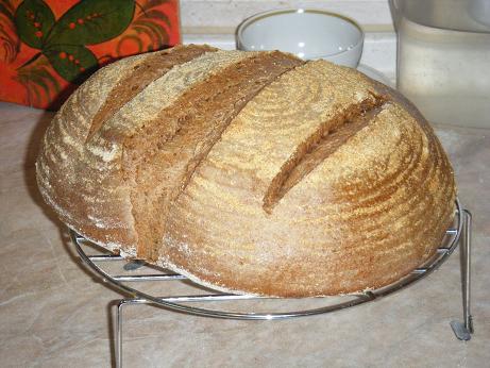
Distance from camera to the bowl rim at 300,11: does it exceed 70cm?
Yes

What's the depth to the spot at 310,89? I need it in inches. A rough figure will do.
The depth is 32in.

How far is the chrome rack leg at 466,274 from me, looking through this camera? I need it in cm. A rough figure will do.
Its depth is about 86cm.

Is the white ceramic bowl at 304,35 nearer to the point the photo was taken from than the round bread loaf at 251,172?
No

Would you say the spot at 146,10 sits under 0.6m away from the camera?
No

